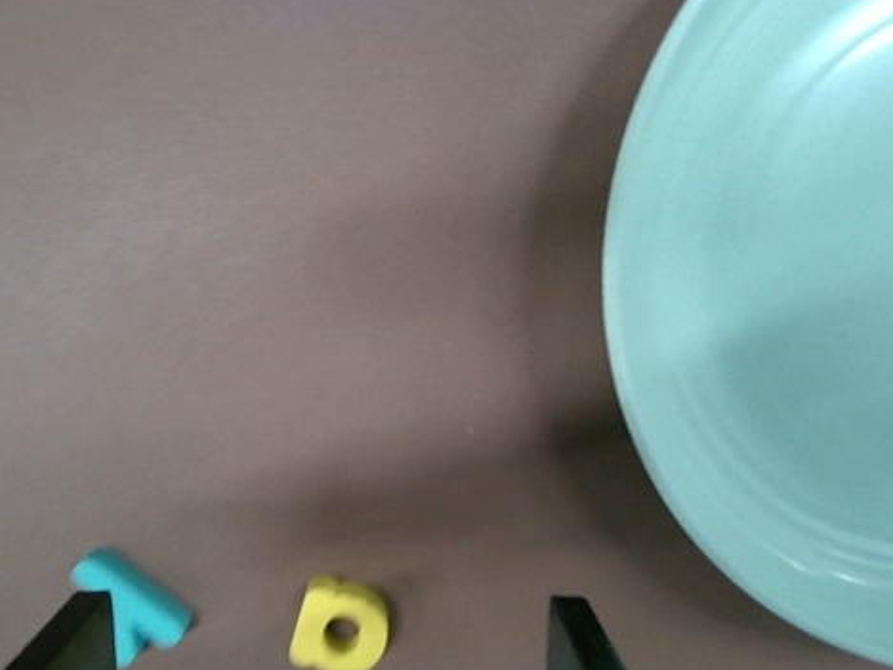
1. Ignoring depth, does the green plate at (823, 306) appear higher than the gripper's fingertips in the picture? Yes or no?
Yes.
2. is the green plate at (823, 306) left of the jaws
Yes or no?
No.
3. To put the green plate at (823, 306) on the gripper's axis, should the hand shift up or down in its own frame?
Up.
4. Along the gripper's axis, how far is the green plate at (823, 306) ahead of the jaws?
About 0.022 meters.
